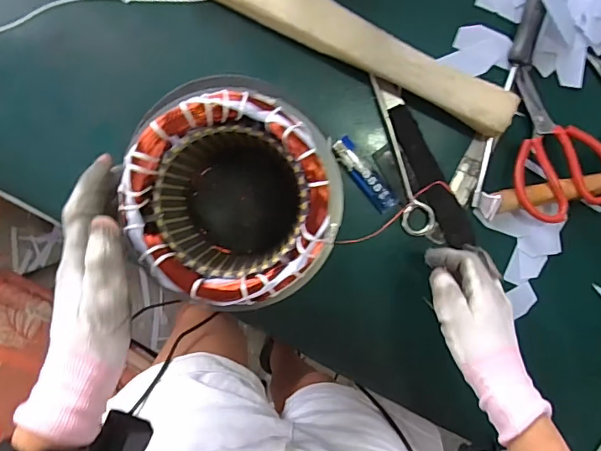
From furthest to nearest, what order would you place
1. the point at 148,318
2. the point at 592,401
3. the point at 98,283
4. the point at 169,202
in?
1. the point at 148,318
2. the point at 592,401
3. the point at 169,202
4. the point at 98,283

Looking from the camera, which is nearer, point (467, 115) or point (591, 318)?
point (467, 115)

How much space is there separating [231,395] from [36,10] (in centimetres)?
43.3

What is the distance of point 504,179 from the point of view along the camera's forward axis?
0.49 meters

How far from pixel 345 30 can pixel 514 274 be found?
298mm

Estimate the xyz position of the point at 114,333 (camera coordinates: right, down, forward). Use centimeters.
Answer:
(-11.2, 6.6, 29.3)

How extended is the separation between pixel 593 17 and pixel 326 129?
0.929 ft

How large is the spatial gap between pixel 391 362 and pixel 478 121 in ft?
0.86

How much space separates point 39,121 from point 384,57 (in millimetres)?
332

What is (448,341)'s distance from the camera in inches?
15.19

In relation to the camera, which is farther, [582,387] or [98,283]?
[582,387]

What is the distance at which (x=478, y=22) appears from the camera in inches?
18.76

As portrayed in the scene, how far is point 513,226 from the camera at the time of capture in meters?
0.49

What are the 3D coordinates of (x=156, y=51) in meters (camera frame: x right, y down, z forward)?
(-0.136, -0.165, 0.468)

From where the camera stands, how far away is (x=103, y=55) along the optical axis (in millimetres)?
464

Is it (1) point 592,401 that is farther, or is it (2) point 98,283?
(1) point 592,401

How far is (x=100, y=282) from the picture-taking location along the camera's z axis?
29.1 cm

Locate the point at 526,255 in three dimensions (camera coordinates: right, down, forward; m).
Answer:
(0.236, 0.031, 0.490)

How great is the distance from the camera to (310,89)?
1.536ft

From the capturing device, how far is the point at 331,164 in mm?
476

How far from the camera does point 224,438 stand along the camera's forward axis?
0.47 metres

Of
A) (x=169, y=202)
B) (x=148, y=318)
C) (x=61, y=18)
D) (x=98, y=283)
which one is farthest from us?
(x=148, y=318)
